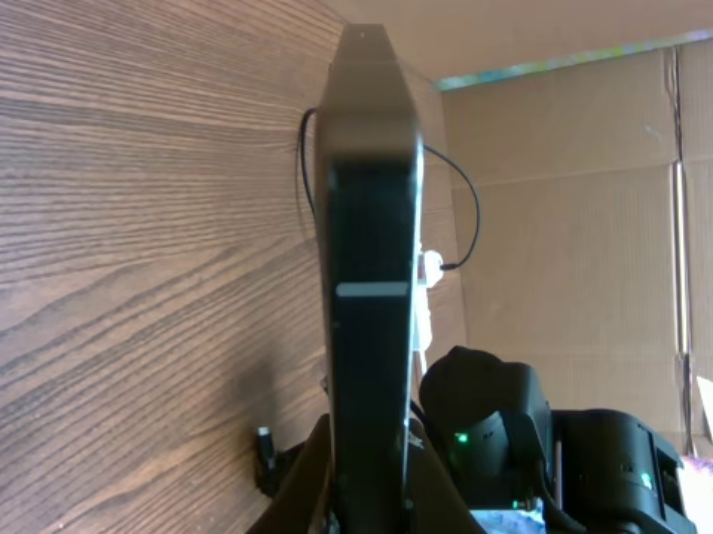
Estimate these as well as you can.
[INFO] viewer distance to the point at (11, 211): 23.8cm
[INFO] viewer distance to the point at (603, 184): 94.7cm
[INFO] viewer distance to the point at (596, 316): 99.4cm
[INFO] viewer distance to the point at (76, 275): 26.6cm
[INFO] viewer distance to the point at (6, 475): 22.8cm
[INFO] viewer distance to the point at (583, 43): 82.8cm
